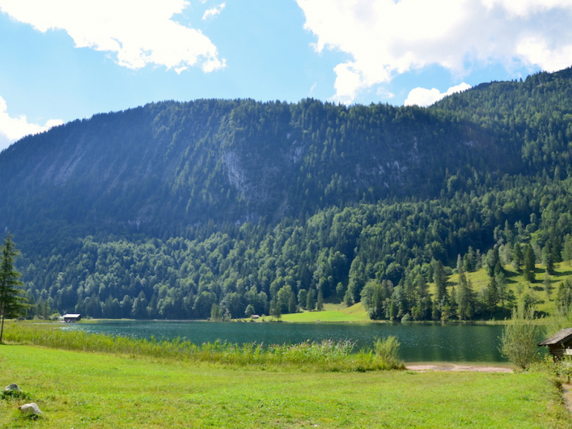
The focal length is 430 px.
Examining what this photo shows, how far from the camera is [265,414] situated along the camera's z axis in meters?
16.5

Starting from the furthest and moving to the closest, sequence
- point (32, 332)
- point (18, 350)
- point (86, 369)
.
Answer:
point (32, 332), point (18, 350), point (86, 369)

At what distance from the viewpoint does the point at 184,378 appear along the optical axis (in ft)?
87.2

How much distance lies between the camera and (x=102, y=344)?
45.6m

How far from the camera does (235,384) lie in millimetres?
25399

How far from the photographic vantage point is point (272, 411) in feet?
55.6

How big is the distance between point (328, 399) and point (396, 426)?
5.32 metres

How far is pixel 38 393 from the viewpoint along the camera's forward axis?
17.0 meters

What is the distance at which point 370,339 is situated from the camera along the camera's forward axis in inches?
2955

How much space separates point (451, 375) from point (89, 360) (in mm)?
28666

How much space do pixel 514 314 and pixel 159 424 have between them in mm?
35973

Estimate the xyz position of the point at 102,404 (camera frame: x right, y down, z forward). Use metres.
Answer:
(-6.87, 7.11, 16.11)

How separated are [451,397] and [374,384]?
732cm

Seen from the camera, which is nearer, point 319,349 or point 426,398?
point 426,398

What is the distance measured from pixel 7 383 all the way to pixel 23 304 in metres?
40.0

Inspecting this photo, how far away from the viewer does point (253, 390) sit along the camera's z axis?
2213 centimetres

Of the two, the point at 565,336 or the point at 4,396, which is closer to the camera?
the point at 4,396

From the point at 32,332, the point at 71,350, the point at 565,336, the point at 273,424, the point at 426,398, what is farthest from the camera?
the point at 32,332

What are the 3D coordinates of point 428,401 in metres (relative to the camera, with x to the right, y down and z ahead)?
(7.07, 9.25, 20.95)

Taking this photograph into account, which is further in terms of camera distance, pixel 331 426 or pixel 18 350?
pixel 18 350

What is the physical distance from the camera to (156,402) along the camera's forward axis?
17.2 metres

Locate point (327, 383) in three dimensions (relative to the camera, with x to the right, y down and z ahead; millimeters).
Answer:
(2699, 10992, 27662)

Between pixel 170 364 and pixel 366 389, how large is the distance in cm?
1971
